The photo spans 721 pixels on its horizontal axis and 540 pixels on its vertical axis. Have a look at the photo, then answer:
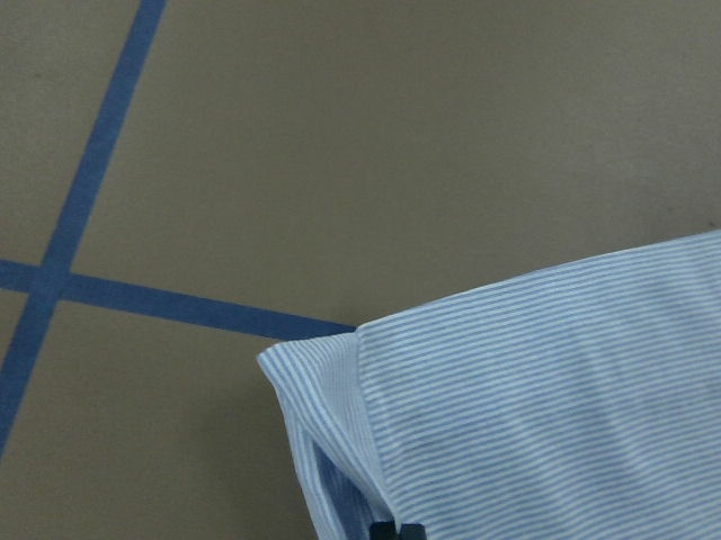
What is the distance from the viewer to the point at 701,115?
0.243 m

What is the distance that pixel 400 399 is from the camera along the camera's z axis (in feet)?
0.595

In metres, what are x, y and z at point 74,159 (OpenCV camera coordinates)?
(-0.106, -0.042, 0.193)

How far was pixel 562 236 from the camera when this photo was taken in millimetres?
214

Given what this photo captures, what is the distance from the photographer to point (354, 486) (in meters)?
0.164

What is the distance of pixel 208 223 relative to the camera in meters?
0.194

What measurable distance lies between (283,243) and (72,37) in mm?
119

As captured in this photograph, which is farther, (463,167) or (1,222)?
(463,167)

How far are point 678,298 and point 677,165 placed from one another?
0.206 ft

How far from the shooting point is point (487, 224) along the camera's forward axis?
210 mm

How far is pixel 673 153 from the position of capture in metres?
0.234

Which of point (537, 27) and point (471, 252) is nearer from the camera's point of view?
point (471, 252)

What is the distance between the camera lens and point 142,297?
0.600 feet

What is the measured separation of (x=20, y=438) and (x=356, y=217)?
13.5 cm

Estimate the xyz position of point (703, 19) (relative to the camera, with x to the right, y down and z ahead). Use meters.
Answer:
(0.172, -0.127, 0.261)

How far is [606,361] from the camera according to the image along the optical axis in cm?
19.9

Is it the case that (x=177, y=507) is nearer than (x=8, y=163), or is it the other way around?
(x=177, y=507)

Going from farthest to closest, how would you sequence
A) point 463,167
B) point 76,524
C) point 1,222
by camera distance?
point 463,167 > point 1,222 > point 76,524

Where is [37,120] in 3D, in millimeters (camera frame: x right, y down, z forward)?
(-121, -57, 195)

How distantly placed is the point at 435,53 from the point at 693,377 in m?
0.170

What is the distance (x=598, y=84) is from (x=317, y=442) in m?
0.200

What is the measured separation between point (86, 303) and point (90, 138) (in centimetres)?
6.3

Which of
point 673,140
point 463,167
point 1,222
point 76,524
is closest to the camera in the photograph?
point 76,524
